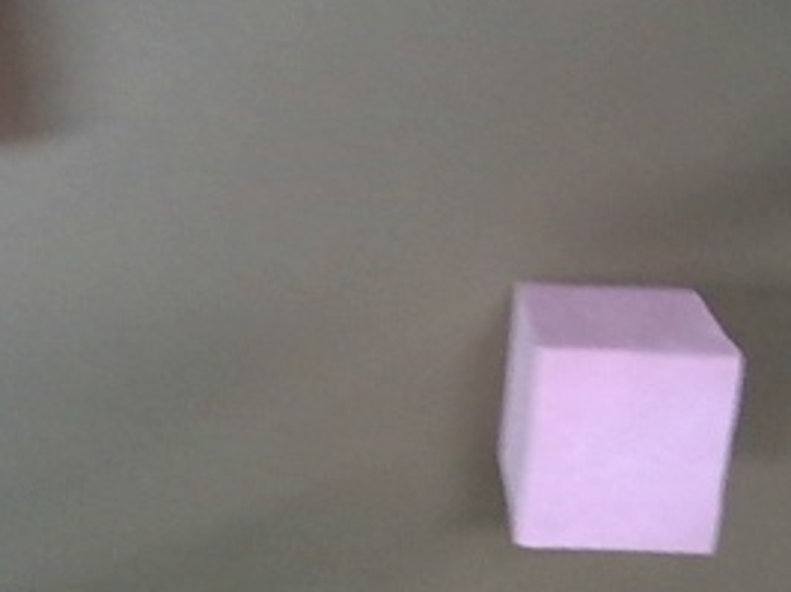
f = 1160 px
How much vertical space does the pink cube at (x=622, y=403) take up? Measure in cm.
6.0

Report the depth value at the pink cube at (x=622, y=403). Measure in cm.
32.6

